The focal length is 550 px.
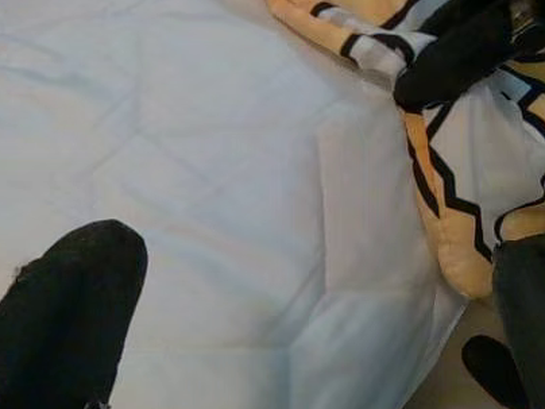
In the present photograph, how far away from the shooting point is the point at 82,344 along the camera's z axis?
0.242 ft

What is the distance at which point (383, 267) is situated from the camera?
0.29 m

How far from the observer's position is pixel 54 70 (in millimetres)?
318

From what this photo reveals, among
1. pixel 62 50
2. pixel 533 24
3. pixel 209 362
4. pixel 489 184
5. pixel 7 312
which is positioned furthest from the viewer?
pixel 62 50

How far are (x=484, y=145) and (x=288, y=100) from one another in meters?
0.11

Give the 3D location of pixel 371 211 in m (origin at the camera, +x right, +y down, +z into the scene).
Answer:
(0.052, 0.004, 0.289)

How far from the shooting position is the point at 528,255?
0.09 m

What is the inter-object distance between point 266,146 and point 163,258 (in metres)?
0.08

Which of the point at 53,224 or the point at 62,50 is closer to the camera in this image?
the point at 53,224

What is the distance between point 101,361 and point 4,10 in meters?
0.33

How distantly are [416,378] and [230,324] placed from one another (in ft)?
0.42

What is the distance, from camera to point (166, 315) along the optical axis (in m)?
0.26

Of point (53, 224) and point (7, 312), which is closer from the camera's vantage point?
point (7, 312)

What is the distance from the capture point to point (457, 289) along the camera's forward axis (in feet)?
0.97

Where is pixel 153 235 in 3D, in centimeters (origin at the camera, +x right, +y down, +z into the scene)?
(-5.9, 1.5, 27.2)

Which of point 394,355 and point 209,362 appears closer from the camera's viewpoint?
point 209,362

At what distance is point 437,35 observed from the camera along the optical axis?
0.27 meters

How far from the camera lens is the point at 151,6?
333 millimetres

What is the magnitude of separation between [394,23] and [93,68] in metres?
0.17

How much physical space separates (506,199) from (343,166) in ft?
0.28

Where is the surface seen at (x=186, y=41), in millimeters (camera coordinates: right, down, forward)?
(-50, -95, 321)

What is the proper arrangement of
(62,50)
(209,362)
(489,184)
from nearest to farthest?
(209,362), (489,184), (62,50)

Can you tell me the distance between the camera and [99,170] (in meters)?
0.29
